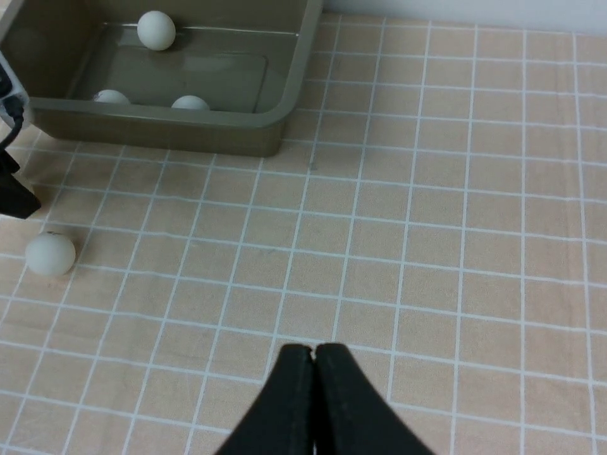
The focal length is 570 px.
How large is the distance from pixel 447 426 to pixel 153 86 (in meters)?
0.44

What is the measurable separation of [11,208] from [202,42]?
273 millimetres

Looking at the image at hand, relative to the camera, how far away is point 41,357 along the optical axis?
478 millimetres

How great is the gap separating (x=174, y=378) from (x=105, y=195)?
198 mm

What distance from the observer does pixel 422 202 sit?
51.4cm

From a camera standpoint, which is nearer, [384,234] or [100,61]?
[384,234]

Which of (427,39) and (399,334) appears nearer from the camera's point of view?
(399,334)

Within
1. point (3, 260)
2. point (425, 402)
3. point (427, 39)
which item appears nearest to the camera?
point (425, 402)

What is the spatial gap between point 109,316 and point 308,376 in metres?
0.43

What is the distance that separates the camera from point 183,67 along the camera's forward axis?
2.038ft

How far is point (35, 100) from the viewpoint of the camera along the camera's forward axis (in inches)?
19.55

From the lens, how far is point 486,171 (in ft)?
1.72

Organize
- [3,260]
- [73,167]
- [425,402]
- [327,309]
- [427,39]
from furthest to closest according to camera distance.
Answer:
[427,39]
[73,167]
[3,260]
[327,309]
[425,402]

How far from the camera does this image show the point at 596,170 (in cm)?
51.4

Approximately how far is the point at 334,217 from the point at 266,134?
3.75 inches

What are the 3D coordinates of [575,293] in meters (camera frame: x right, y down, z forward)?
(0.216, 0.053, 0.462)

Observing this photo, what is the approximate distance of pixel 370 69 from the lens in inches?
23.42

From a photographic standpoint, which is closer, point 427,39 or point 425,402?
point 425,402

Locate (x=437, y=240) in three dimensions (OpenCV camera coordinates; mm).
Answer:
(116, 11, 496)

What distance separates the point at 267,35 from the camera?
0.63 metres

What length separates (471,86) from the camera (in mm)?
572

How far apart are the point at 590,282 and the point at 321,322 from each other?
0.714 feet

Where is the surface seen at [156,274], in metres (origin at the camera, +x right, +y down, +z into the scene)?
(-0.130, 0.042, 0.505)
